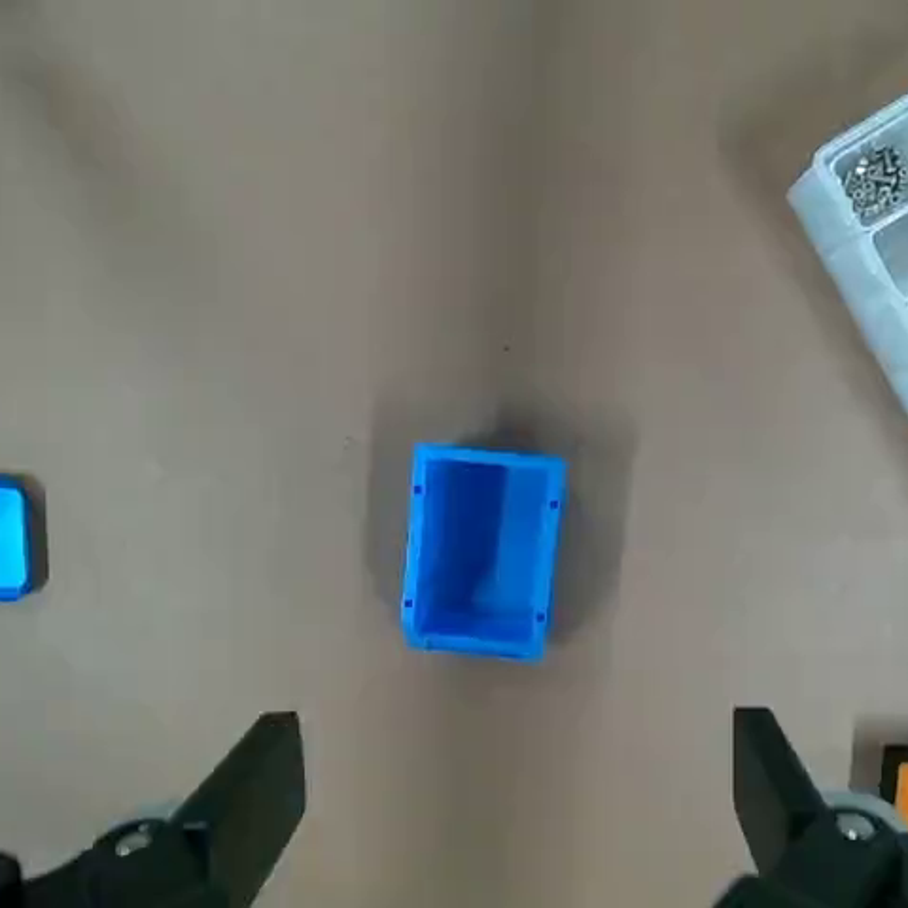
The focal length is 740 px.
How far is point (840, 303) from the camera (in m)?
0.606
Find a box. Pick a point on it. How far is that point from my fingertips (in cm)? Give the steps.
Where the fingertips would meet: pixel (524, 714), depth ≈ 15.6 cm
Box: pixel (483, 506), depth ≈ 62.8 cm
Ahead = object depth − fingertip depth = 62.8 − 15.6 = 47.2 cm
Right of the fingertips ≈ -6.1 cm
Down from the fingertips ≈ -1.3 cm
Straight-line distance = √(ahead² + right² + down²) = √(47.2² + (-6.1)² + (-1.3)²) = 47.6 cm
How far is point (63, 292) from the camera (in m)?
0.611
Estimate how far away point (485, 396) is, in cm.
61.8
